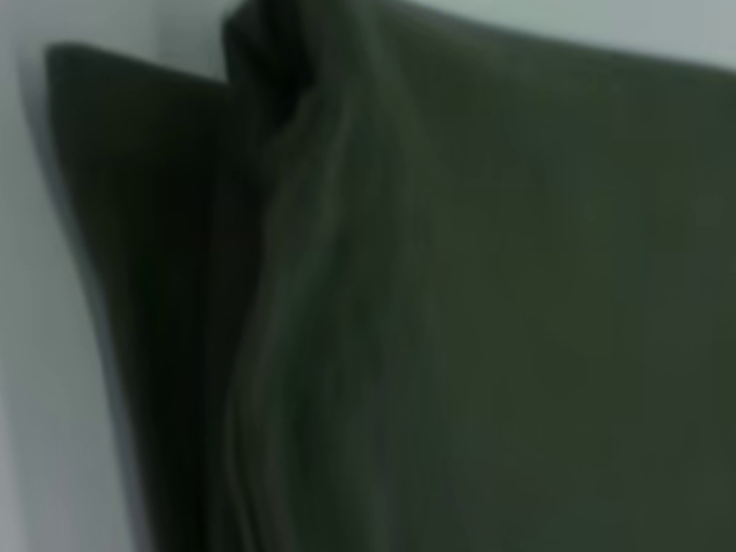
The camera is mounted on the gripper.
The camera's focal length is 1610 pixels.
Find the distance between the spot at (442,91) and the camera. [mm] 292 millimetres
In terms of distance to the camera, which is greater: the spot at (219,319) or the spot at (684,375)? the spot at (684,375)
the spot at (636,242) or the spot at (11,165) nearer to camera the spot at (11,165)
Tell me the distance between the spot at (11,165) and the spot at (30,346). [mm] 32 millimetres
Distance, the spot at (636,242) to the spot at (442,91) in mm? 67 millimetres
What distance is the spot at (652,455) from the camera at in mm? 323 millimetres
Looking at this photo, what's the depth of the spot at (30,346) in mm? 255 millimetres
